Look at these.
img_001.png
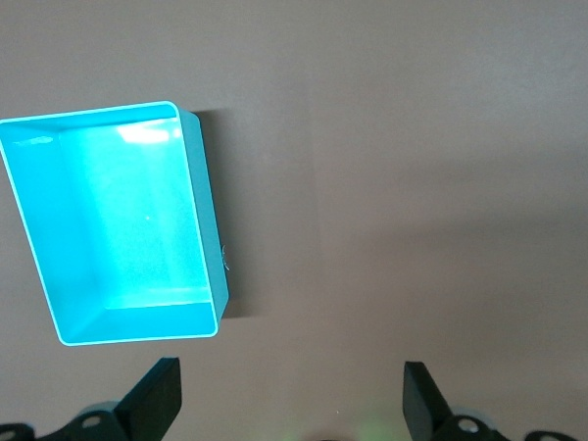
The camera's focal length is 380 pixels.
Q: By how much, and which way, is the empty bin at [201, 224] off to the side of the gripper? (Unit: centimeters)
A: 15.0 centimetres to the left
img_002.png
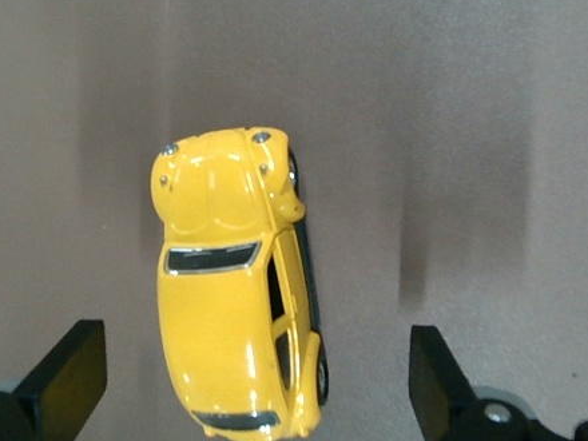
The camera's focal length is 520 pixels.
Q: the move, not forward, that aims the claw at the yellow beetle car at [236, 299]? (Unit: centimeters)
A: 0.6 centimetres to the left; 2.2 centimetres up
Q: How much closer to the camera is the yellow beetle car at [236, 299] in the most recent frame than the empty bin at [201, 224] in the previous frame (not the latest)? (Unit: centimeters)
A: 37.5 centimetres
